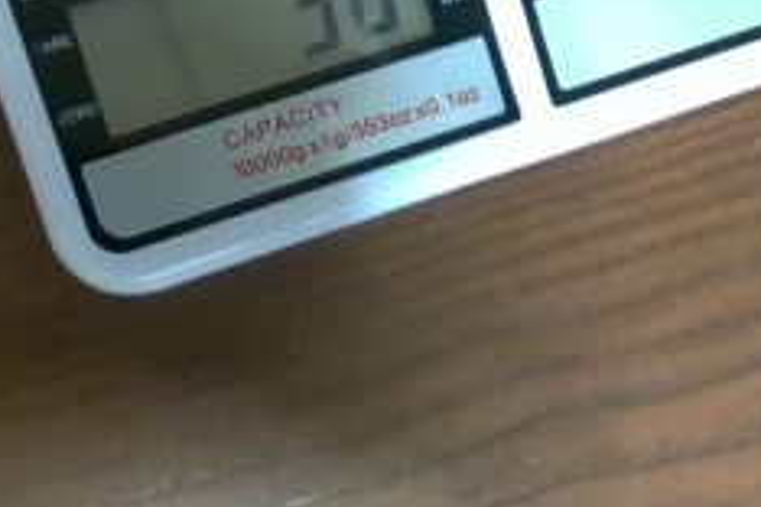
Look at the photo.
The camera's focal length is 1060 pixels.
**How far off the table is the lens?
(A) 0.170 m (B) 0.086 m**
(A)

